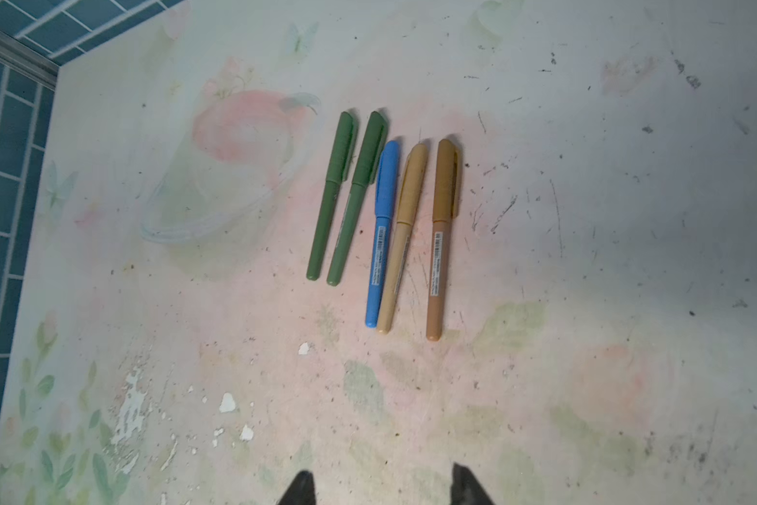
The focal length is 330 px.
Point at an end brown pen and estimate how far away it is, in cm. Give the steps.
Position in the image: (447, 156)
Opposite edges: (436, 340), (450, 140)
Apparent size = √((450 − 436)² + (340 − 140)²) = 200 px
Actual size ≈ 13.7 cm
Depth = focal length × actual size / apparent size = 330 × 13.7 / 200 = 22.6 cm
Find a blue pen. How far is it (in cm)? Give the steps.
Position in the image: (386, 195)
Opposite edges: (373, 327), (390, 141)
Apparent size = √((390 − 373)² + (327 − 141)²) = 187 px
Actual size ≈ 14.0 cm
Depth = focal length × actual size / apparent size = 330 × 14.0 / 187 = 24.7 cm
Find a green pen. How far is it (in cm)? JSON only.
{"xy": [376, 132], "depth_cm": 27.1}
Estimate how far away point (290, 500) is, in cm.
8.0
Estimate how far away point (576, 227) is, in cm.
21.0
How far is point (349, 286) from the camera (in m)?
0.28
